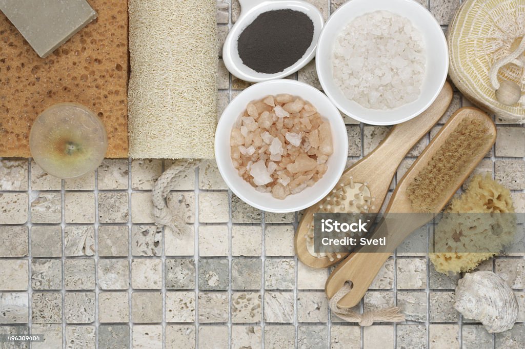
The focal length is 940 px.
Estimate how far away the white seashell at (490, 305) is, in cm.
66.8
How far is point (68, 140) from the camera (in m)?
0.643
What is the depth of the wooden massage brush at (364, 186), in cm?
67.8
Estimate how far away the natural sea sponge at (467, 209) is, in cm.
67.2
